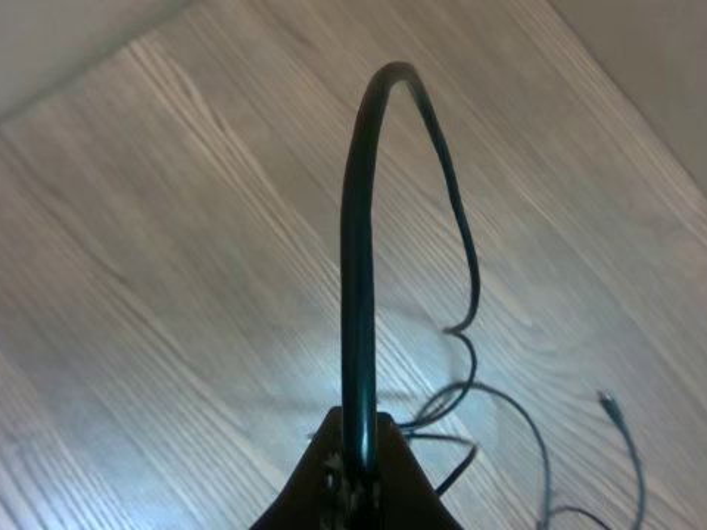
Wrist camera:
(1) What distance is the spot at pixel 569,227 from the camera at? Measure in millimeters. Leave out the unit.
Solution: 505
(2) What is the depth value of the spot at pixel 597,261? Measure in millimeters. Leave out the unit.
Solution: 504
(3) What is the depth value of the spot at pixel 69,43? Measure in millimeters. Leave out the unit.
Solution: 443
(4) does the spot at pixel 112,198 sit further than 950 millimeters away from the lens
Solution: no
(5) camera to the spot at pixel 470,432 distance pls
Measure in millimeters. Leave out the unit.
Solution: 467
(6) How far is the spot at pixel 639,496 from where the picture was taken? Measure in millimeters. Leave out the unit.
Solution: 477
